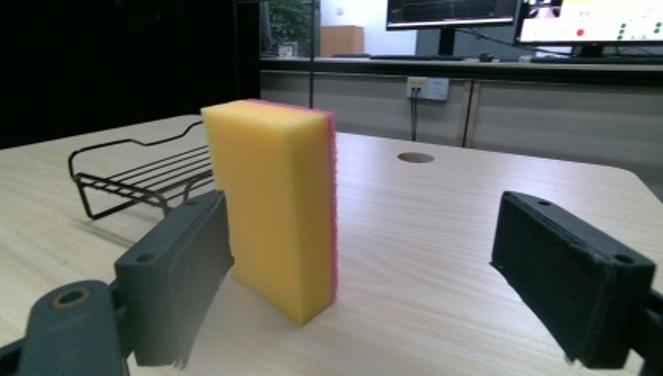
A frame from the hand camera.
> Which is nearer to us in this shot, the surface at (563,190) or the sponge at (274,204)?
The nearer one is the sponge at (274,204).
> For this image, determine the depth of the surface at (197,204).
Somewhere near 9.0 cm.
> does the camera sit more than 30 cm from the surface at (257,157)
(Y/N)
N
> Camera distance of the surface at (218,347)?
Maybe 17.1 cm.
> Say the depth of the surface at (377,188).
36.1 cm.
